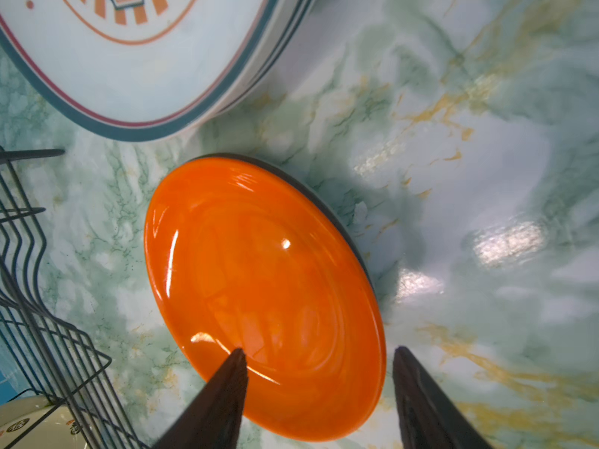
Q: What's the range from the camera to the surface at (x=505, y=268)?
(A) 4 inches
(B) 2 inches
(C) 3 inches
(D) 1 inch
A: A
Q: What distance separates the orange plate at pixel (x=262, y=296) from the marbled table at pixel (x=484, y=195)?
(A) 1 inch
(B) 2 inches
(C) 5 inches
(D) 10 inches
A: C
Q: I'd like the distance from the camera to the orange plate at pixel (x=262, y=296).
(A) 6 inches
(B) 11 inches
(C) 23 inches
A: A
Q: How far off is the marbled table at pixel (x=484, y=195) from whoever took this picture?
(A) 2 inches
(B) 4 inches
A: B
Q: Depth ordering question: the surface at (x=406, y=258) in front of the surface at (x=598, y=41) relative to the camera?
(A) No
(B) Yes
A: A
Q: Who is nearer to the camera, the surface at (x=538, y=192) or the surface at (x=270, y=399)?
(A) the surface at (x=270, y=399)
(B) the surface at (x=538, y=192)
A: B
